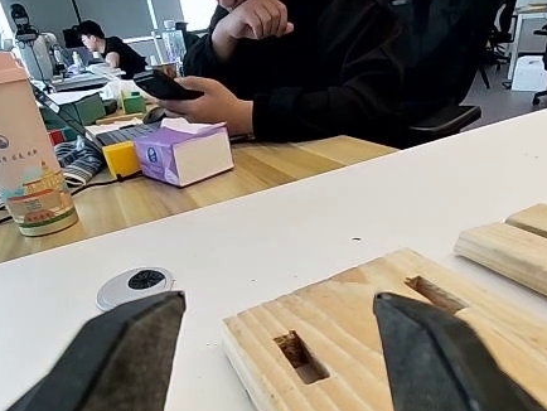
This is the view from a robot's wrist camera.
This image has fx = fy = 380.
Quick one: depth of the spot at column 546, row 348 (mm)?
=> approximately 169mm
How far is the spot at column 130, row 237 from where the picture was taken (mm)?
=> approximately 370mm
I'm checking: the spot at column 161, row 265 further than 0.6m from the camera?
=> no
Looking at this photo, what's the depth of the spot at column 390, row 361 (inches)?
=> approximately 3in
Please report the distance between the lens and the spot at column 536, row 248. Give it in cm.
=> approximately 25cm
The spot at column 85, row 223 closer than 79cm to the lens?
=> yes
